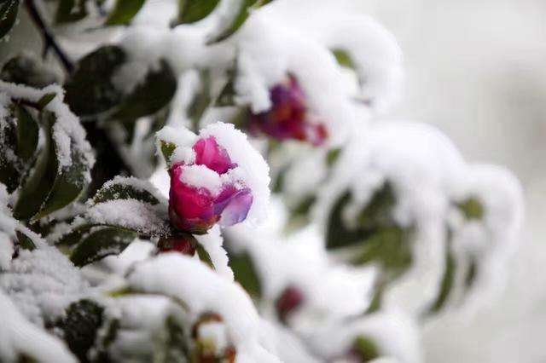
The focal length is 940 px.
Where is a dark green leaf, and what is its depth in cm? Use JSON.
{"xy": [38, 177], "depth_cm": 36.5}
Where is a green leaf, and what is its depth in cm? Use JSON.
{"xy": [51, 179], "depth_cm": 36.5}
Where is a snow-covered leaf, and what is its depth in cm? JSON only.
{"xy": [127, 191], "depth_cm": 35.0}
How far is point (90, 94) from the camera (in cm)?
43.8
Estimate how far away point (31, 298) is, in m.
0.296
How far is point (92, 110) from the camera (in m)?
0.436
